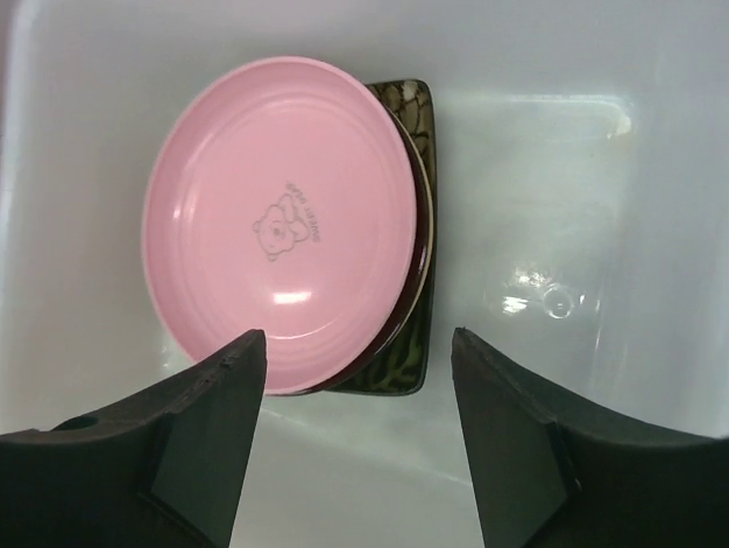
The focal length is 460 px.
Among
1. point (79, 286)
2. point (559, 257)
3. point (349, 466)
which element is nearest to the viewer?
point (559, 257)

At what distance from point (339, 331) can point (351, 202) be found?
0.076 m

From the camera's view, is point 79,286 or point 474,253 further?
point 79,286

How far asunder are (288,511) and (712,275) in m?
0.231

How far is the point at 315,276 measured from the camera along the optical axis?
0.923 ft

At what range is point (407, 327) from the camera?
26.9 cm

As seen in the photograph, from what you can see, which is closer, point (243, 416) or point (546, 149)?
point (243, 416)

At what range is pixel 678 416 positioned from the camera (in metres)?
0.144

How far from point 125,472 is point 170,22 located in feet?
0.943

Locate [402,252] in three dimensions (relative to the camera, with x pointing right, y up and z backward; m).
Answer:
(0.020, 0.012, -0.246)

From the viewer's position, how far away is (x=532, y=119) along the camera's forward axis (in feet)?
0.871

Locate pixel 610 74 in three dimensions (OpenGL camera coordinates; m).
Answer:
(0.124, 0.101, -0.230)

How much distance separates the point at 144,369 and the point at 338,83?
27.7 cm

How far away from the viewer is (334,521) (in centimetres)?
24.8

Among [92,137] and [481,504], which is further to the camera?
[92,137]

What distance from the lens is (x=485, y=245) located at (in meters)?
0.276

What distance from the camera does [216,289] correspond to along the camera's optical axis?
308 millimetres

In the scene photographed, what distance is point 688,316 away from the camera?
0.147 metres

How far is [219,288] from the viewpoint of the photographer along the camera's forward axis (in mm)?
308

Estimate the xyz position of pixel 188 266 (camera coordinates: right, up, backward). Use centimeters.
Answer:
(-12.1, 0.5, -31.2)

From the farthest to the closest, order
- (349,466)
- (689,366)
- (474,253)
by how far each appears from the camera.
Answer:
(349,466) → (474,253) → (689,366)

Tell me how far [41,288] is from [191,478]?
288 millimetres

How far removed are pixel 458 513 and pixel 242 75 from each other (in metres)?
0.291
